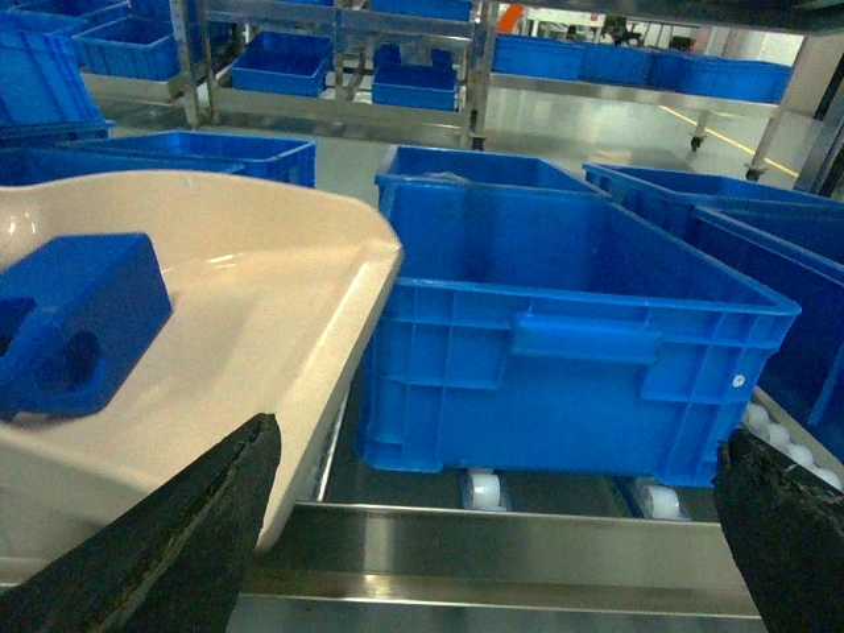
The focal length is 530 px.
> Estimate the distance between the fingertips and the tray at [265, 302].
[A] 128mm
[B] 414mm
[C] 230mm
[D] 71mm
C
